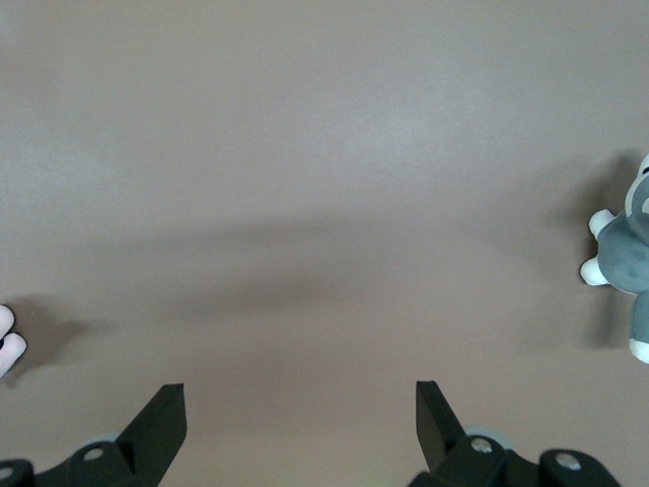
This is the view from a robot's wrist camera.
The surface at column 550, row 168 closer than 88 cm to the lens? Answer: yep
